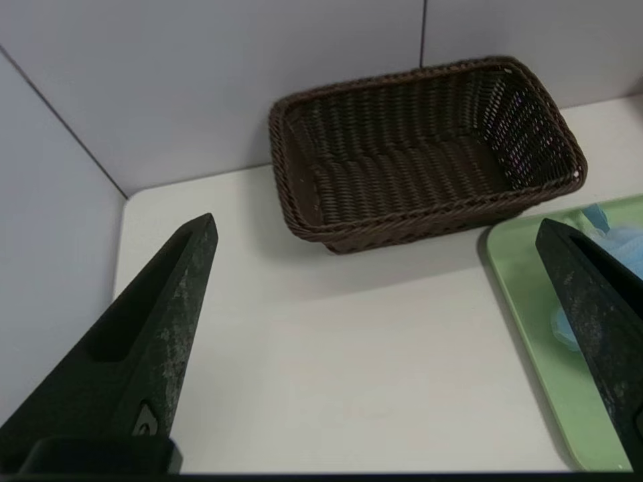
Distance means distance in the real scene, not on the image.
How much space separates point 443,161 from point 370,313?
22.3 cm

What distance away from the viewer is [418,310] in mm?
449

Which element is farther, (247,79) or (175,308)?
(247,79)

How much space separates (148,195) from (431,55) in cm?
40.0

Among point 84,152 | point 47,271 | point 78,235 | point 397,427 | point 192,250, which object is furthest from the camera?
point 84,152

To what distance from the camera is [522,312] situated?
43.0cm

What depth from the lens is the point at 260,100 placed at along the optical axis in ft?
1.65

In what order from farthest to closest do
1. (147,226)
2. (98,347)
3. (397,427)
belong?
(147,226) → (397,427) → (98,347)

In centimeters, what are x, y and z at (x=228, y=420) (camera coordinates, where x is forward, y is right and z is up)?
(41.6, -8.9, -17.2)

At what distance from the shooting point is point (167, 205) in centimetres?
57.4

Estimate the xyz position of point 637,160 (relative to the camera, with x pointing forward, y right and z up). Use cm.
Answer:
(51.5, 39.4, 10.1)

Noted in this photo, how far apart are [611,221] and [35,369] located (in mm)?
597

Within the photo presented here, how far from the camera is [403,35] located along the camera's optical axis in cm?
45.8

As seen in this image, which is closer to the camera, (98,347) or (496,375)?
(98,347)

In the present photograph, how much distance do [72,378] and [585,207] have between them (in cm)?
53.3

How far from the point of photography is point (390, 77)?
19.30 inches

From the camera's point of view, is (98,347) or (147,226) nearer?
(98,347)

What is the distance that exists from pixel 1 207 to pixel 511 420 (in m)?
0.48

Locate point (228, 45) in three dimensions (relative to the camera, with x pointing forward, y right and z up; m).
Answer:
(0.443, -0.093, 0.199)

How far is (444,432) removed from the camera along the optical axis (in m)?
0.38

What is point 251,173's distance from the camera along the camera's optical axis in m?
0.58

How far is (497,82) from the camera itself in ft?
1.63

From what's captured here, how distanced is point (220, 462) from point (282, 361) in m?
0.11
